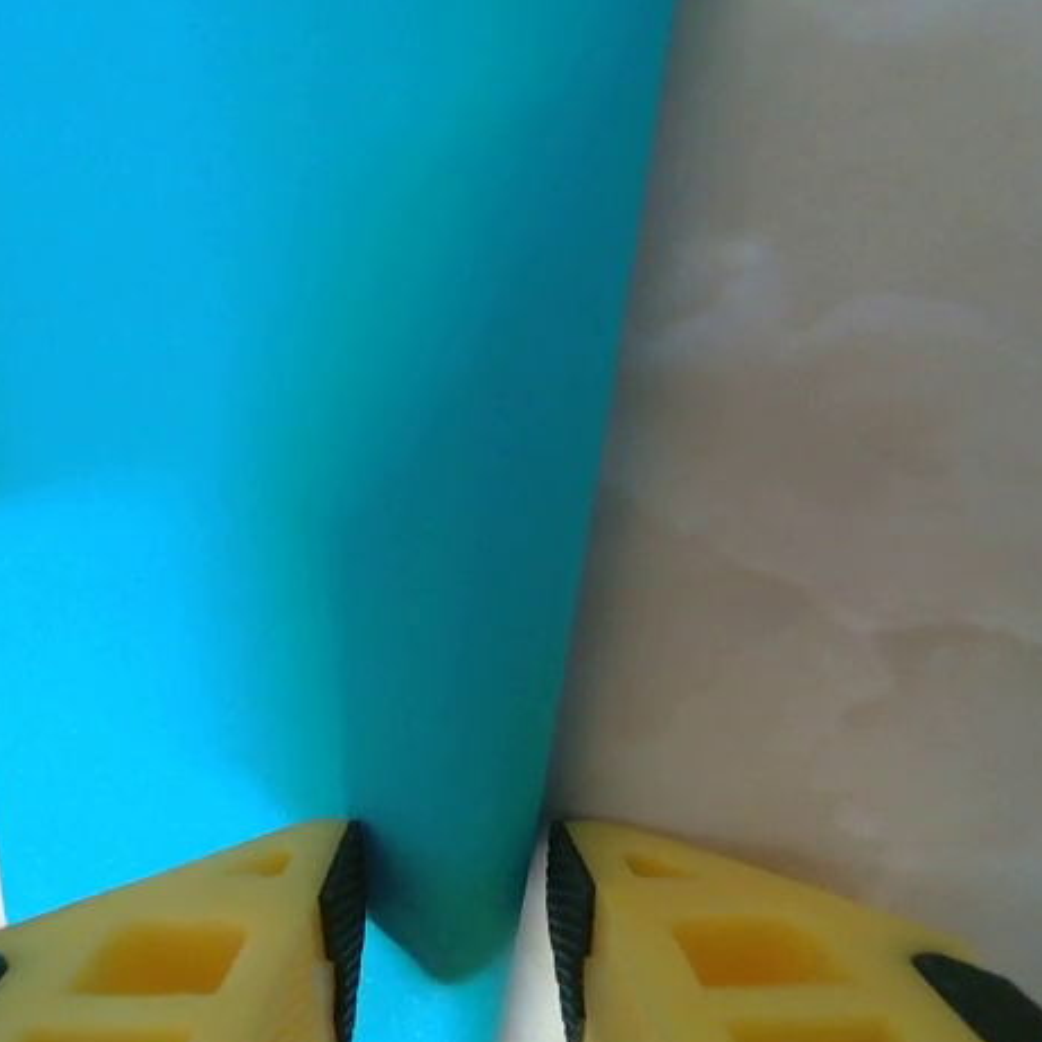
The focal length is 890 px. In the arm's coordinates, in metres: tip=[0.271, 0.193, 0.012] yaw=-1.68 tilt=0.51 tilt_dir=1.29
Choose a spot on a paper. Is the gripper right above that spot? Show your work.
Paper: at (253, 382)
Spot straight below the gripper: (462, 861)
Offset right in the image ~ -0.023 m
Offset up in the image ~ 0.049 m
Image right, in the arm's axes = (cos(yaw), sin(yaw)) = (cos(-1.68), sin(-1.68)) = (-0.109, -0.994)
Image up, in the arm's axes = (-sin(yaw), cos(yaw)) = (0.994, -0.109)
Move = offset right * image right + offset up * image up = -0.023 * (-0.109, -0.994) + 0.049 * (0.994, -0.109) = (0.051, 0.018) m
Target = tip + move = (0.271, 0.193) + (0.051, 0.018) = (0.322, 0.211) m
Distance to move = sqrt(0.051**2 + 0.018**2) = 0.054 m
Lined up (within 0.02 m)? 0.054 >= 0.02, so no
